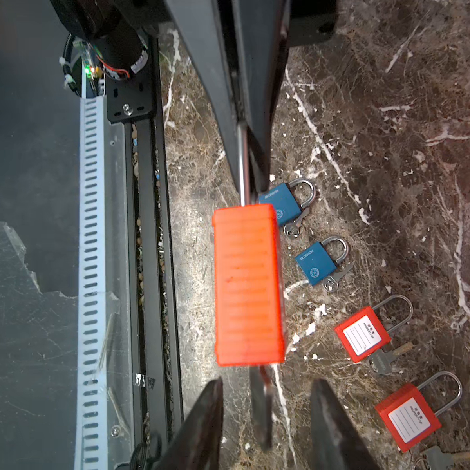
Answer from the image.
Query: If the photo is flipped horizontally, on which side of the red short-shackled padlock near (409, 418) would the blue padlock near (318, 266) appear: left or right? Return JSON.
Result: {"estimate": "right"}
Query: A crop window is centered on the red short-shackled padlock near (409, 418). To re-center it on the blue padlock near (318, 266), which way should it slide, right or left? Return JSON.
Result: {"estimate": "left"}
